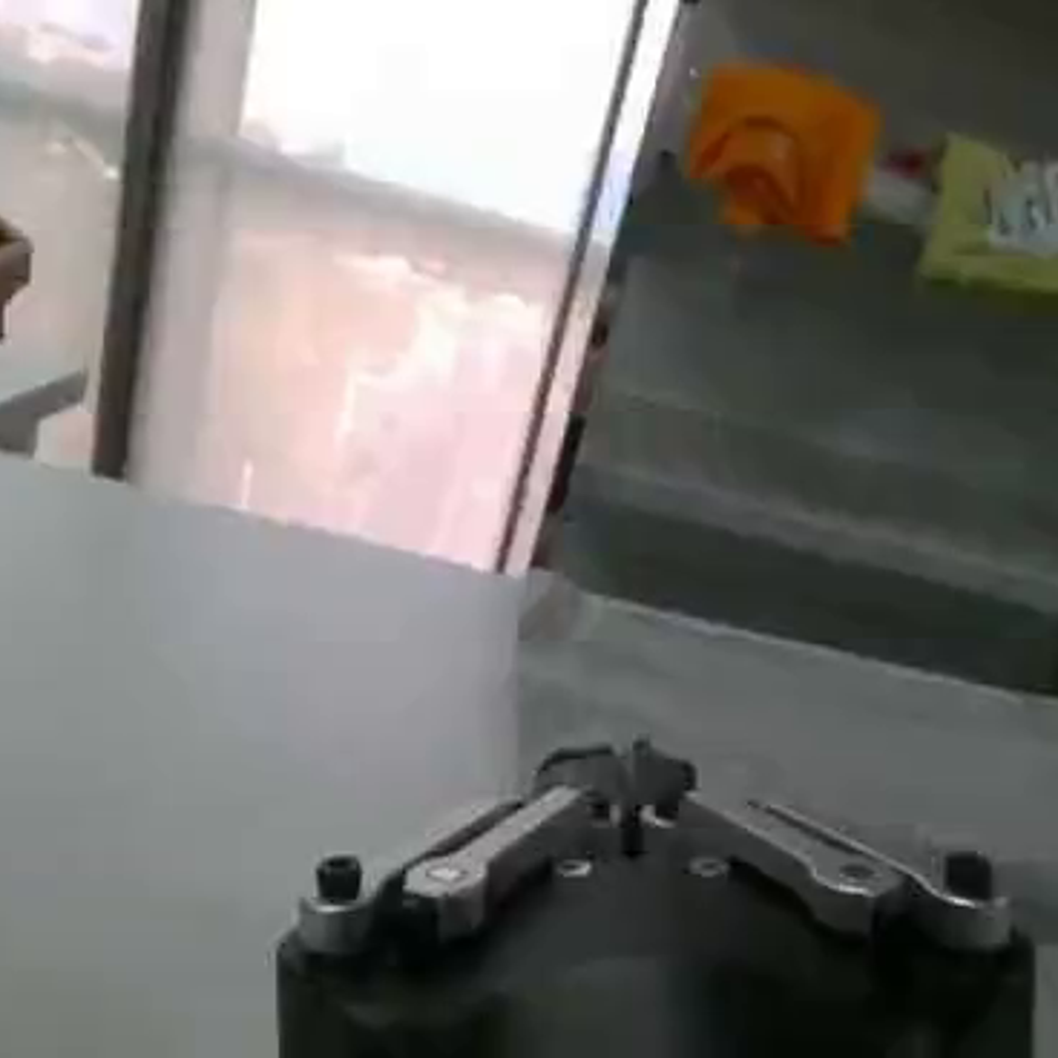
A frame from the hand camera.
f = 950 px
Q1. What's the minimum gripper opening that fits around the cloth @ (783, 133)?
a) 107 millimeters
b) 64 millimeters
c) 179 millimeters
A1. c)

